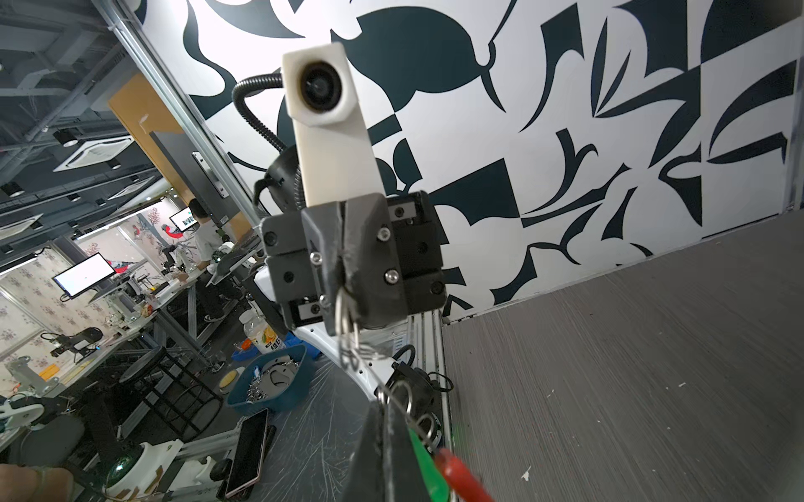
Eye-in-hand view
Prompt: Would a gripper nudging the phone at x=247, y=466 straight to the image's closest side edge push it left or right?
Response: left

Prompt: Is less or more of the phone found on the photo's left half than on its right half?
Response: more

